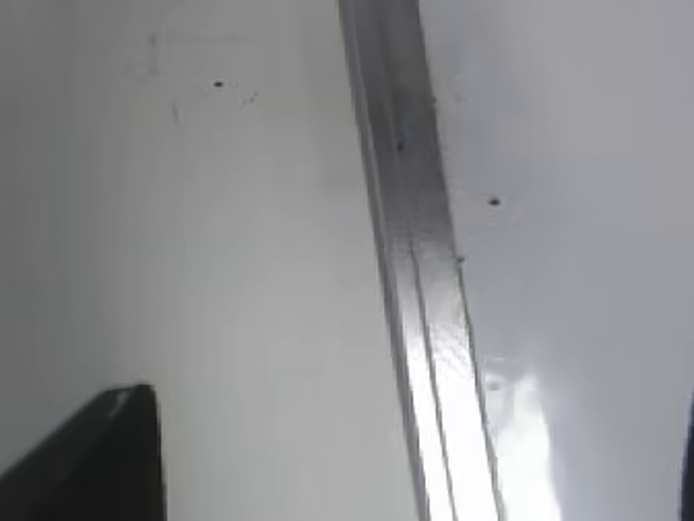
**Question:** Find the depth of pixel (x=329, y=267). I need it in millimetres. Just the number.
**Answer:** 257

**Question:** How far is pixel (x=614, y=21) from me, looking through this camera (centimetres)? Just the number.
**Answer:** 24.7

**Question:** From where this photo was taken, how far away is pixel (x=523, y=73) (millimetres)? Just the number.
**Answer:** 248

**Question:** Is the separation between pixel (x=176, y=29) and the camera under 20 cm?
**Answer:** No.

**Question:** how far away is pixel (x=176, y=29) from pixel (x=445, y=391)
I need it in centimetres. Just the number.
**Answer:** 11.2

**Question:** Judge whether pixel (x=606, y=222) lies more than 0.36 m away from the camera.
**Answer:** No.

